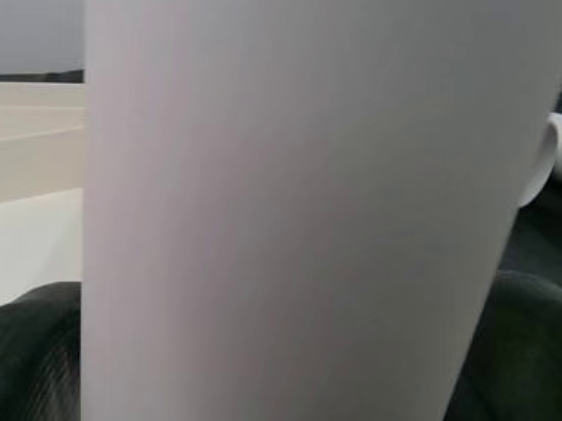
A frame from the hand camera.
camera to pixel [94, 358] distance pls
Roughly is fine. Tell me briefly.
58 millimetres.
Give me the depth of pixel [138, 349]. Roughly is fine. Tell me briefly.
55 millimetres, roughly.
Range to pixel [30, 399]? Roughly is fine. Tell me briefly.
Roughly 60 millimetres from the viewpoint.
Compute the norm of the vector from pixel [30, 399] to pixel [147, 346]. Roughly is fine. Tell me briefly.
About 17 millimetres, straight-line.
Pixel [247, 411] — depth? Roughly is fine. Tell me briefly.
Roughly 54 millimetres from the viewpoint.
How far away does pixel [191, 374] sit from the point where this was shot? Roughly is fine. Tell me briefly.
It's 54 millimetres away.
